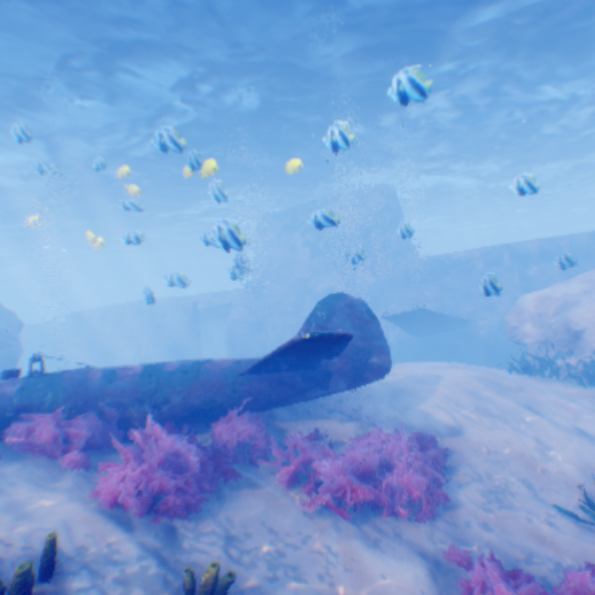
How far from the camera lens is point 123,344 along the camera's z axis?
103ft

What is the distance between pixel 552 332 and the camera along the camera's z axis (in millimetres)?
15784

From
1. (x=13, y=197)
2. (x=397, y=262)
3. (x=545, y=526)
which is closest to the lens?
(x=545, y=526)

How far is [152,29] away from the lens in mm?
15390

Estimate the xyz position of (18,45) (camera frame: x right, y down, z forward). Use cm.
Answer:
(-818, -752, 1603)

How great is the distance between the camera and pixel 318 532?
731 centimetres

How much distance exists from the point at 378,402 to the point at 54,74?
50.6ft

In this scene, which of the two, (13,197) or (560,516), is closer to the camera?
(560,516)

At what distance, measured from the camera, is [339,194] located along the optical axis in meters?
30.1

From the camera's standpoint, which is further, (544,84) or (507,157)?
(507,157)

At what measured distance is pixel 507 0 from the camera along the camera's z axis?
14412 millimetres

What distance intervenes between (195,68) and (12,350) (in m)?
12.5

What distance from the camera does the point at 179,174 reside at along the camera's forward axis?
30.4 m

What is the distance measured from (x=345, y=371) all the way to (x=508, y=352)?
15.5 meters

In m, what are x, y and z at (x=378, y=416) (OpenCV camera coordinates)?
(1.66, 2.37, 10.31)

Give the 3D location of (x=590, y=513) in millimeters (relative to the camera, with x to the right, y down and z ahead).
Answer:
(4723, 3450, 7934)

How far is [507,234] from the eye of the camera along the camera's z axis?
68.6 metres

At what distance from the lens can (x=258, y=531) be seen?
7.01m

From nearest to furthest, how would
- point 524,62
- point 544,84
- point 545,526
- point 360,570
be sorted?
point 360,570
point 545,526
point 524,62
point 544,84

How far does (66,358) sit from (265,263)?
1310 cm

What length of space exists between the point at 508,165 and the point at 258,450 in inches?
1197

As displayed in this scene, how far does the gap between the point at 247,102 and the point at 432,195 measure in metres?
23.6

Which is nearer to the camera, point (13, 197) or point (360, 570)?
point (360, 570)
